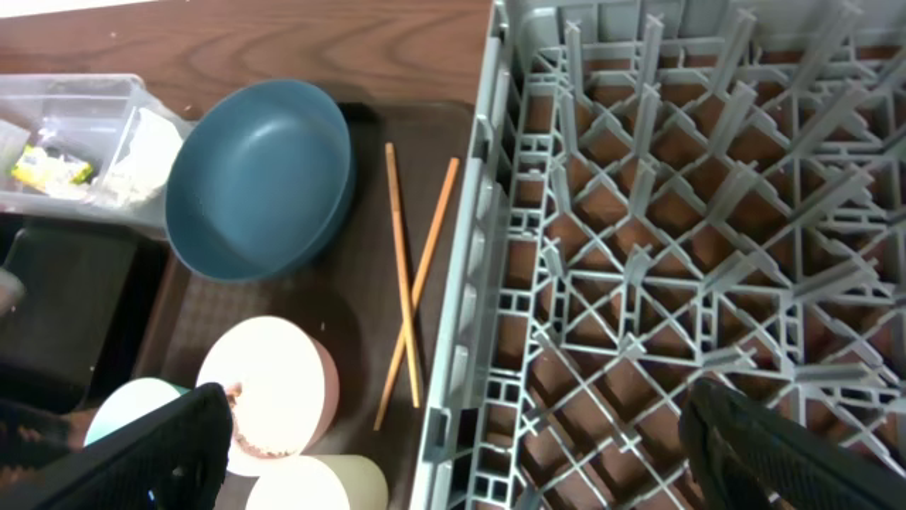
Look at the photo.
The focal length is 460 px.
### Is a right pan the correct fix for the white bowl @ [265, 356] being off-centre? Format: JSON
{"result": "no"}

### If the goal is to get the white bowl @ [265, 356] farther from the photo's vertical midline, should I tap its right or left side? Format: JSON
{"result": "right"}

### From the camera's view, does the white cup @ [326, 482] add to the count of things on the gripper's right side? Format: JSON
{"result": "no"}

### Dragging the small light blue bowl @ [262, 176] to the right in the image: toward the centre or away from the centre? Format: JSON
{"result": "toward the centre"}

